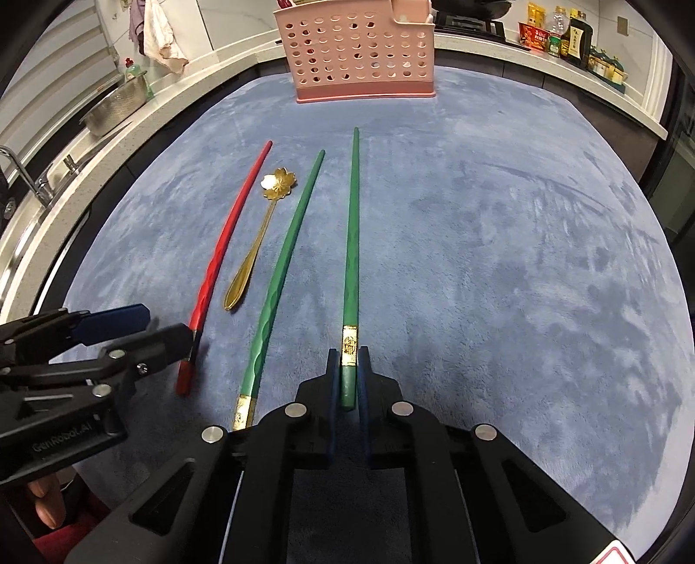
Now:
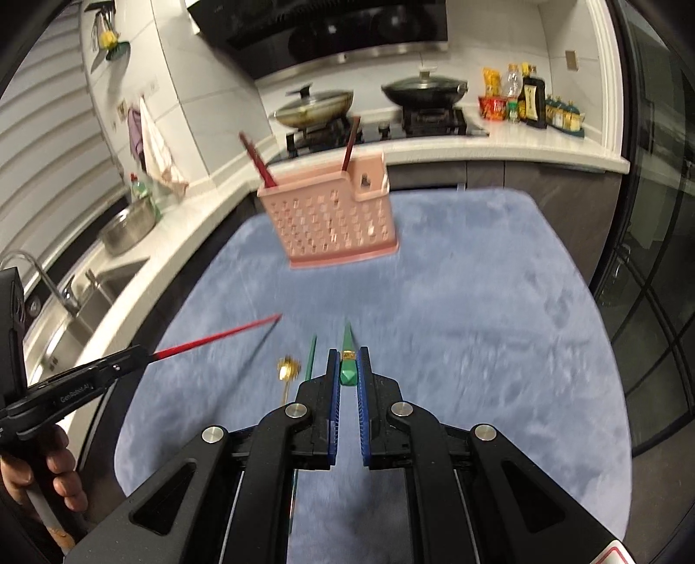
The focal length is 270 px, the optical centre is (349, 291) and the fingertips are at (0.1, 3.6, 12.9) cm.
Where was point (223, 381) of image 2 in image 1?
[184, 215]
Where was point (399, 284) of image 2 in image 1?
[439, 119]
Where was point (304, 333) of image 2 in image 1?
[308, 150]
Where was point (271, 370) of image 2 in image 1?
[255, 193]
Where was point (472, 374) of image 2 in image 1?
[550, 221]
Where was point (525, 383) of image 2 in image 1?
[611, 254]
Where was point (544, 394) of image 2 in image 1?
[631, 275]
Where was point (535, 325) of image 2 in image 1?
[606, 199]
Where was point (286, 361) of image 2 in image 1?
[277, 173]
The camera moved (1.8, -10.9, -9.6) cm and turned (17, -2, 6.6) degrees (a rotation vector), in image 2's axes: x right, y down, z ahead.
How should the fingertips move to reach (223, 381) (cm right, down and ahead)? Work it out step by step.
Same point in image 1: (184, 215)
Lens distortion: too large to triangulate
Depth by eye: about 31.7 cm
Right of the camera: about -16.7 cm
Down from the camera: about 11.9 cm
From the fingertips = (right, down, depth) - fingertips = (-16.7, 11.9, 31.7) - (0.1, 3.6, 12.9) = (-16.8, 8.3, 18.8) cm
If I closed now, would that point be between the fingertips? no
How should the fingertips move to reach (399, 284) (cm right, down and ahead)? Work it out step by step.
Same point in image 1: (439, 119)
Lens distortion: too large to triangulate
Depth by eye: about 36.9 cm
Right of the camera = (x - centre x) * depth / focal length = (399 - 349) * 36.9 / 270 = 6.8 cm
Down from the camera = (y - centre y) * depth / focal length = (284 - 291) * 36.9 / 270 = -1.0 cm
From the fingertips = (right, down, depth) - fingertips = (6.8, -1.0, 36.9) - (0.1, 3.6, 12.9) = (6.7, -4.6, 24.0) cm
If I closed now, would that point be between the fingertips? no
